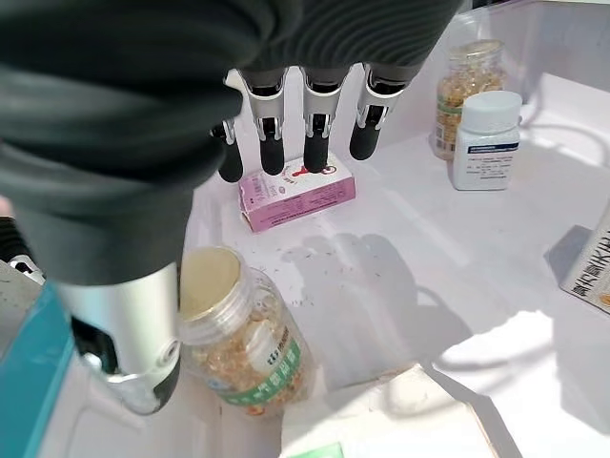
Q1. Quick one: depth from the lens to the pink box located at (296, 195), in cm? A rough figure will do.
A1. Depth: 27 cm.

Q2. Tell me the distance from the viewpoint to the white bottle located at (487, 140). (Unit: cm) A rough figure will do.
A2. Estimated at 22 cm.

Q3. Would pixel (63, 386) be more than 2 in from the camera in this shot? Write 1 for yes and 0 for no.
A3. 1

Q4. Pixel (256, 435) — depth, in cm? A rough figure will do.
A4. 16 cm.

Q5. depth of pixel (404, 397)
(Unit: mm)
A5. The camera is 115 mm from pixel (404, 397).

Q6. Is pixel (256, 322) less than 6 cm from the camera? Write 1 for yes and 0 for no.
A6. 0

